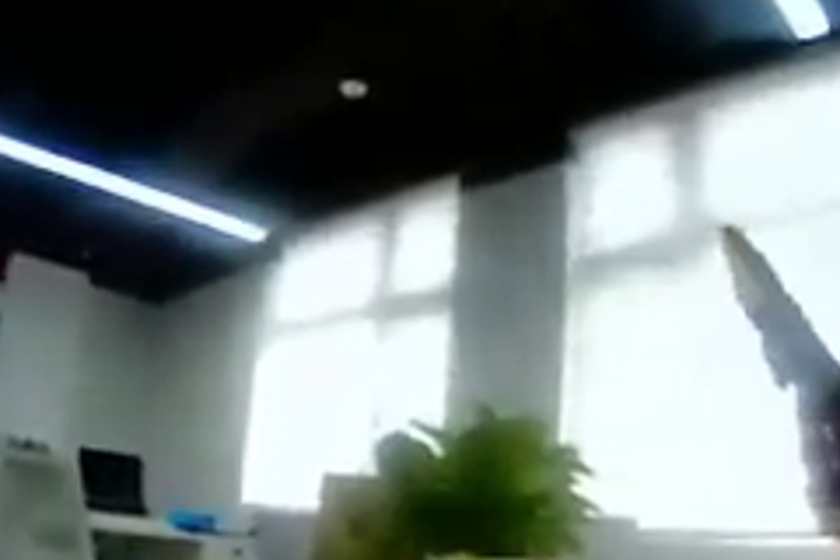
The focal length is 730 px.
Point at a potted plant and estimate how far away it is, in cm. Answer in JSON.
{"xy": [474, 505], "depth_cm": 113.4}
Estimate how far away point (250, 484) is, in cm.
454.8
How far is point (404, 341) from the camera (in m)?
3.824
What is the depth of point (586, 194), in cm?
315.6
